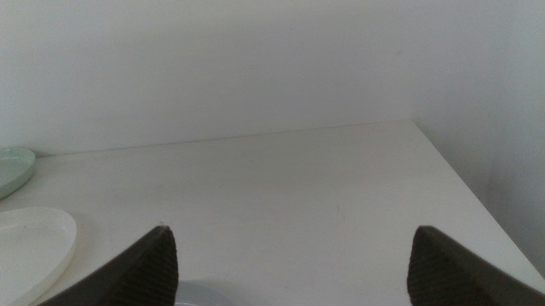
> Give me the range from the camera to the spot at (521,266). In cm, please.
The spot at (521,266) sits about 34 cm away.
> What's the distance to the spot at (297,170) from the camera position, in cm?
53 cm.
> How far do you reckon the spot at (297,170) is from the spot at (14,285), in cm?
Best guess: 34 cm.
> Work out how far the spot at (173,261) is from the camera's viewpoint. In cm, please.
The spot at (173,261) sits about 11 cm away.
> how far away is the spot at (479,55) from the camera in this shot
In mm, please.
Roughly 595 mm from the viewpoint.
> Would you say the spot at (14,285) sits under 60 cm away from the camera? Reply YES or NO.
YES
